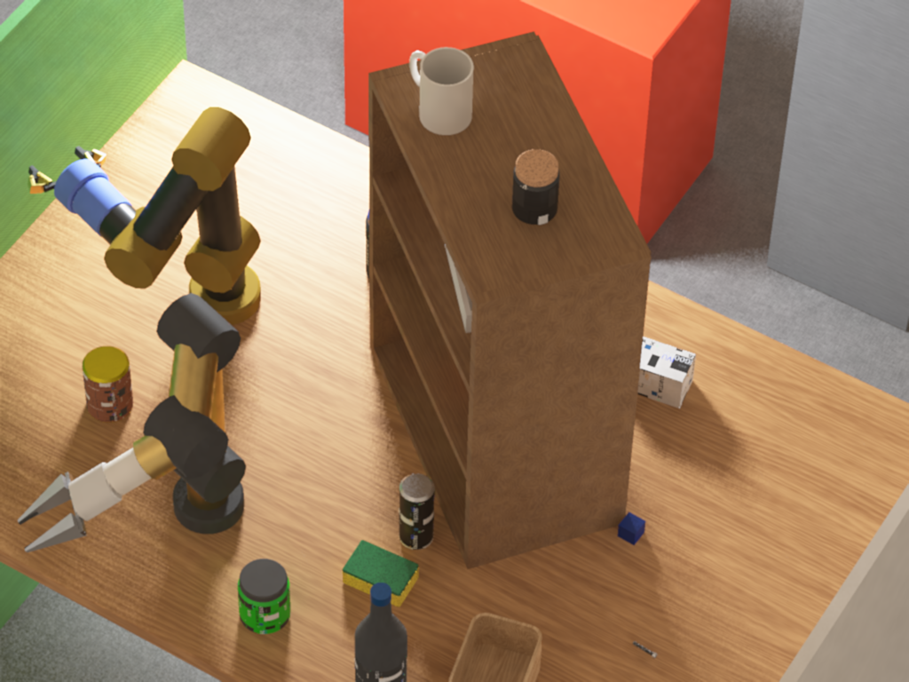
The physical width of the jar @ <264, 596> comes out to 0.08 m.
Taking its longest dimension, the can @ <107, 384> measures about 0.12 m.
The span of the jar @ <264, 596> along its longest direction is 0.11 m.
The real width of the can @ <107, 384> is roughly 0.07 m.
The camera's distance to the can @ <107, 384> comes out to 5.14 m.
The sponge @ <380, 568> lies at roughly 5.01 m from the camera.
